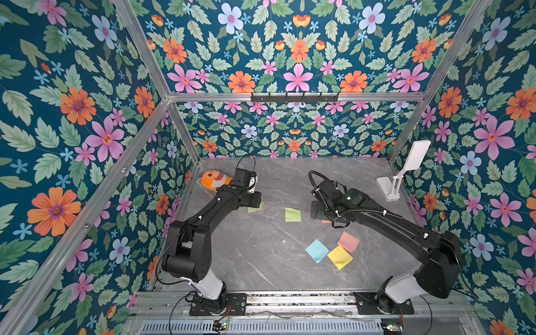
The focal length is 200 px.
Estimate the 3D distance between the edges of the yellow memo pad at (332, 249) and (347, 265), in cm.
8.3
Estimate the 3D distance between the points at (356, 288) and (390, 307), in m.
0.160
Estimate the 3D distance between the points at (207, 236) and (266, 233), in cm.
48.5
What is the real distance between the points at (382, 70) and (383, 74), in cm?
1.7
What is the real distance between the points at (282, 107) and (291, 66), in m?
0.208
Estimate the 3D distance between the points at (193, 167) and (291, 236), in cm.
74.5
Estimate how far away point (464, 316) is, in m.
0.731
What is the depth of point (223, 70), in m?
0.871
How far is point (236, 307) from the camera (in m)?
0.743
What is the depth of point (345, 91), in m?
0.946
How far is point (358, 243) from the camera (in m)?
0.901
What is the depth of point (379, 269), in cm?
83.7
